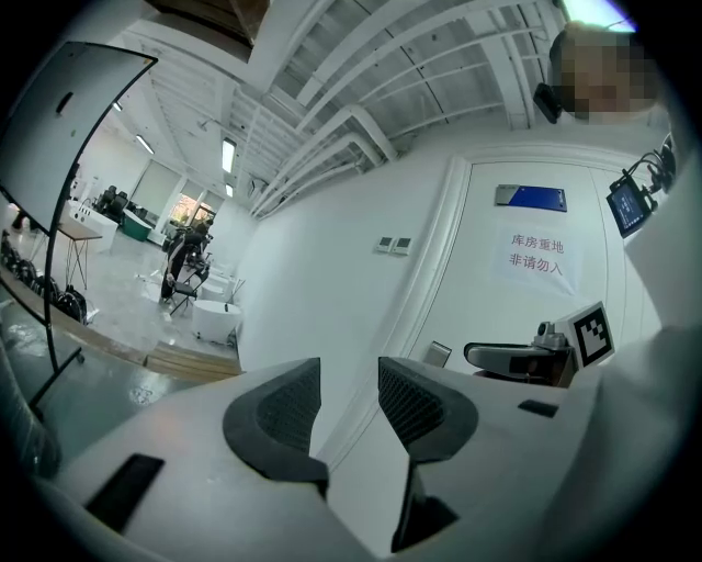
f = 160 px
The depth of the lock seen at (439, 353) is 495 millimeters.
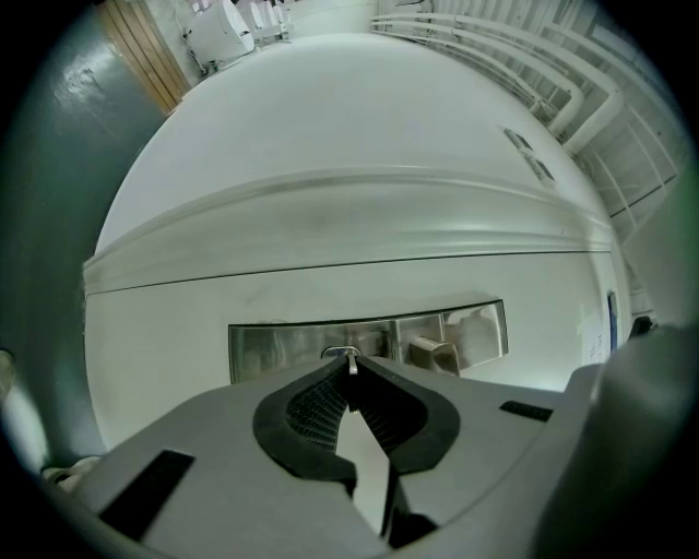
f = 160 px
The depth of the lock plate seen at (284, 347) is 148 millimeters.
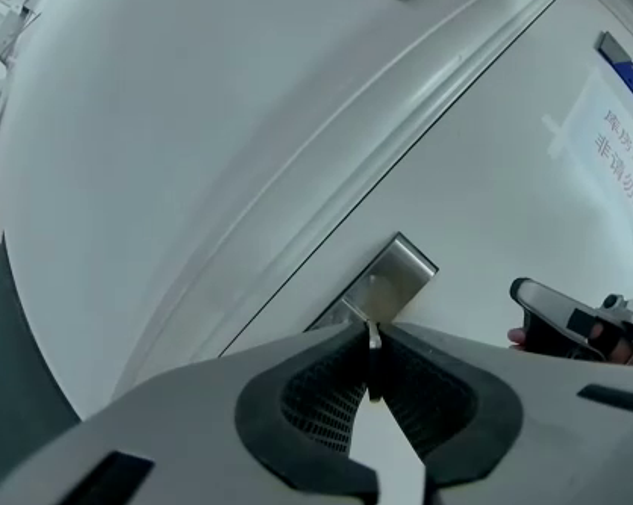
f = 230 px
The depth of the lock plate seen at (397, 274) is 266 millimeters.
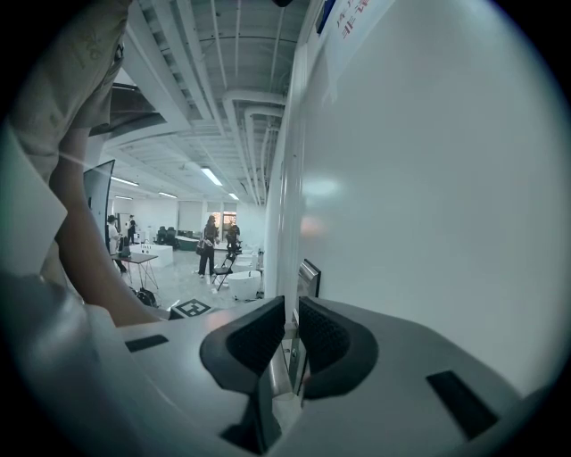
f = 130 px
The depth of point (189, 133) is 1281 millimeters.
